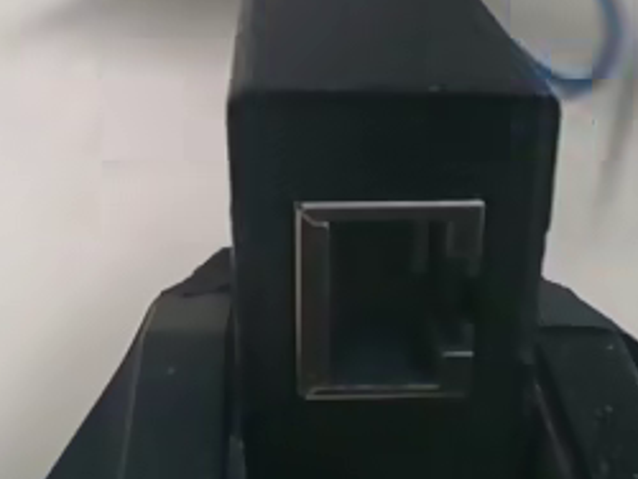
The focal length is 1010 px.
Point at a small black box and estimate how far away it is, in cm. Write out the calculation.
Position in the image: (391, 230)
Endpoints: (238, 350), (526, 350)
Size in pixels = 526 − 238 = 288 px
True size ≈ 1.9 cm
Distance = focal length × true size / size in pixels = 1010 × 1.9 / 288 = 6.7 cm
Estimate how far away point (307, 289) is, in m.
0.07
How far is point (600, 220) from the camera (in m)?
0.29
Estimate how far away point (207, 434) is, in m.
0.07
